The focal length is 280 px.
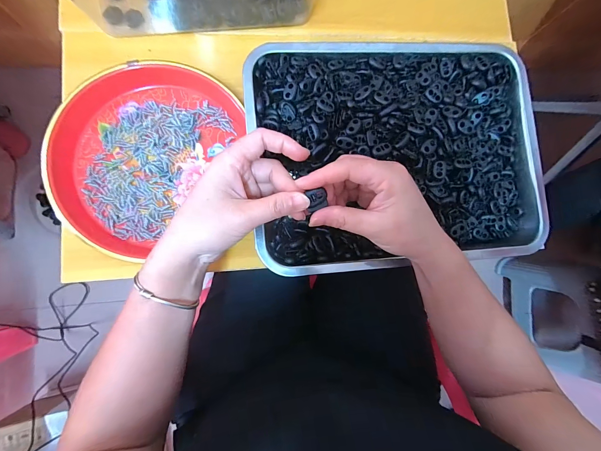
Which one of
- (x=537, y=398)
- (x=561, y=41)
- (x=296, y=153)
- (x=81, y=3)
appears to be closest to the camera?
(x=296, y=153)

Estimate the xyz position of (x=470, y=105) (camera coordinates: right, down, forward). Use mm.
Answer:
(207, -145, 334)

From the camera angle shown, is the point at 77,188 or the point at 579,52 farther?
the point at 579,52

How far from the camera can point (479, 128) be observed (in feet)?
1.12

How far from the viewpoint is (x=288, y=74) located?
323 millimetres

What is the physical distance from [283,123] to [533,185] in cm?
32.3

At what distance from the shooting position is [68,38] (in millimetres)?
343

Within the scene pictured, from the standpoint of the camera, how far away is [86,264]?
33.0 cm

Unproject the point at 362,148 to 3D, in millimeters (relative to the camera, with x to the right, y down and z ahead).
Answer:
(70, -87, 312)

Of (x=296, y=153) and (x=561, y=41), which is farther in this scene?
(x=561, y=41)

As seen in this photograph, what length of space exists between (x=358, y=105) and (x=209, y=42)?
0.21m

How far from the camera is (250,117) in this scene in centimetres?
31.1

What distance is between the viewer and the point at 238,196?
8.46 inches

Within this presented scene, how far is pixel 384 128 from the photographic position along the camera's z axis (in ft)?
1.02

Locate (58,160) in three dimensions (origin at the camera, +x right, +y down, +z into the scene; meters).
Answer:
(-0.265, -0.072, 0.303)

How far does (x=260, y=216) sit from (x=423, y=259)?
0.468 feet

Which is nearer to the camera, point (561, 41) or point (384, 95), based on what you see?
point (384, 95)

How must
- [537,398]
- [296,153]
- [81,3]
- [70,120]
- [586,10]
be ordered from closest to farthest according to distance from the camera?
[296,153], [537,398], [70,120], [81,3], [586,10]

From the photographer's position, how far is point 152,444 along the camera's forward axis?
0.24m

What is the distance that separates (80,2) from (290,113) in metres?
0.30

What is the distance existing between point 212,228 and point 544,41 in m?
1.31

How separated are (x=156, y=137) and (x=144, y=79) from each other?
0.250ft

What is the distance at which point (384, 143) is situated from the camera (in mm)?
305
